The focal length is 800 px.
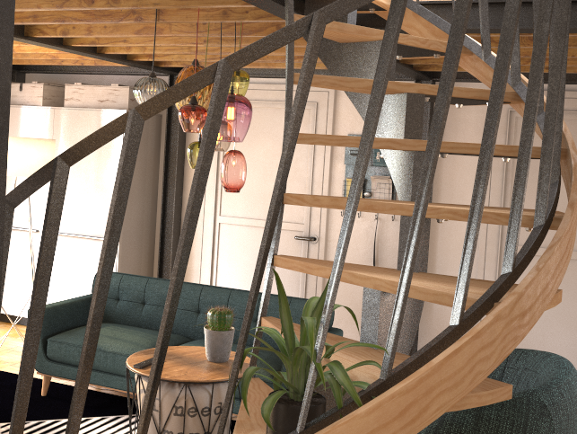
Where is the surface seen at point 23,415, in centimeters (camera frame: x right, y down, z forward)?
(-72, 54, 219)

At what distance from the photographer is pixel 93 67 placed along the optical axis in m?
7.35

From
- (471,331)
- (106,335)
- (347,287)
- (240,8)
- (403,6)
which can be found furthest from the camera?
(347,287)

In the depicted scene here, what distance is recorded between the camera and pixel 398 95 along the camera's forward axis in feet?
10.4

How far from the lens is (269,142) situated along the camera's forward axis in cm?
678

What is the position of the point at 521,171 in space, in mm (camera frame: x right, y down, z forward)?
(674, -133, 2304)

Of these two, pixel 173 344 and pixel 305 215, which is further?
pixel 305 215

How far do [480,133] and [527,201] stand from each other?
24.6 inches

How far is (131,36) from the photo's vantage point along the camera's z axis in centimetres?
485

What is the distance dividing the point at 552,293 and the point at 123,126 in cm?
131

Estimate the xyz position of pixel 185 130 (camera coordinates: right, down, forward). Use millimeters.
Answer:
(-525, -438, 4016)

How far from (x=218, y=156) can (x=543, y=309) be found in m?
4.93

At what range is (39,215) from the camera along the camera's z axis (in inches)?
278

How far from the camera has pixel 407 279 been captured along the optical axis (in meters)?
2.05

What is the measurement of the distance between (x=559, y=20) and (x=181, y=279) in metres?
1.46

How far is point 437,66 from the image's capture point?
5694mm

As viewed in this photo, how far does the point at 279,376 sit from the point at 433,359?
399 millimetres

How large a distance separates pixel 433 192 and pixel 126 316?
254cm

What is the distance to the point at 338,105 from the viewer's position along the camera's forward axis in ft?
21.5

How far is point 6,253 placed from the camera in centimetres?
222

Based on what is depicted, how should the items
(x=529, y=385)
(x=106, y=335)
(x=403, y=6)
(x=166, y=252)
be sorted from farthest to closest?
(x=166, y=252)
(x=106, y=335)
(x=529, y=385)
(x=403, y=6)

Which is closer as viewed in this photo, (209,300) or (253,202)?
(209,300)

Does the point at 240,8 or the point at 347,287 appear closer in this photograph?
the point at 240,8
